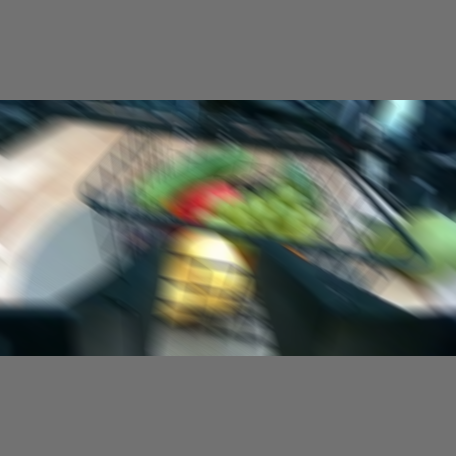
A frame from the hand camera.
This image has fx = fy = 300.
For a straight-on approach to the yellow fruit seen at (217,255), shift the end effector 1.7 cm right and 7.9 cm down.
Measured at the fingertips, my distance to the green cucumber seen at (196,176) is 22.2 cm.
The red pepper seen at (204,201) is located 22.6 cm from the end effector's fingertips.
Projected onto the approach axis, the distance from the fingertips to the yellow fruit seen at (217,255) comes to 12.7 cm.
